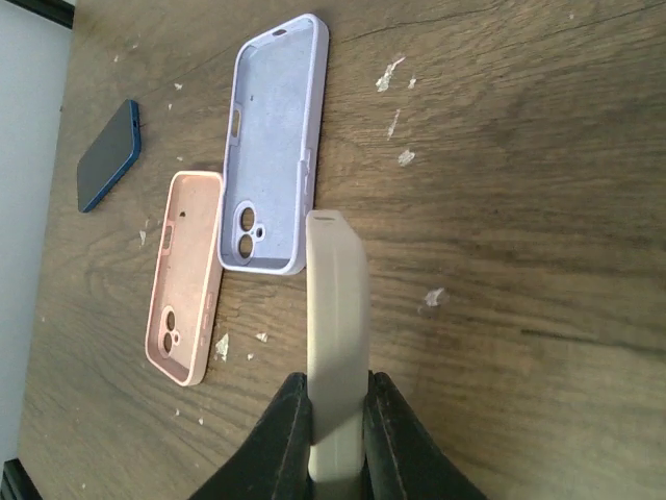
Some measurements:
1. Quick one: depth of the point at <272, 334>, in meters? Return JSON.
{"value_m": 0.242}
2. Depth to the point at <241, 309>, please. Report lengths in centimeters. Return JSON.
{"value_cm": 26.4}
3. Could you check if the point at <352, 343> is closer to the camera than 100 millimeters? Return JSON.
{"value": true}
